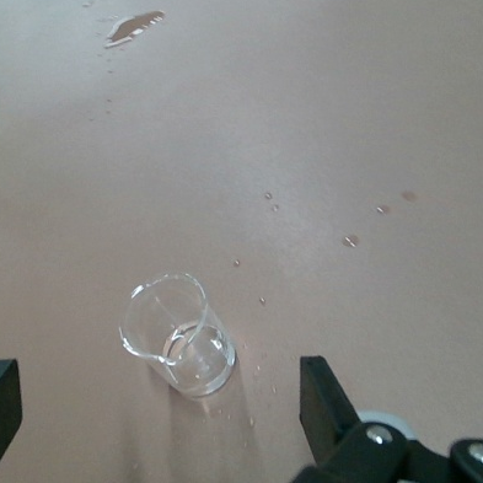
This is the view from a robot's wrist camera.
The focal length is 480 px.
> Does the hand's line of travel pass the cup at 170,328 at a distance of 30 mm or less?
no
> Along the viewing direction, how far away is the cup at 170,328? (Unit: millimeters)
309 mm
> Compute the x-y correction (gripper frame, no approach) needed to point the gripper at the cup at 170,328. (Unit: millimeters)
3 mm left / 47 mm down
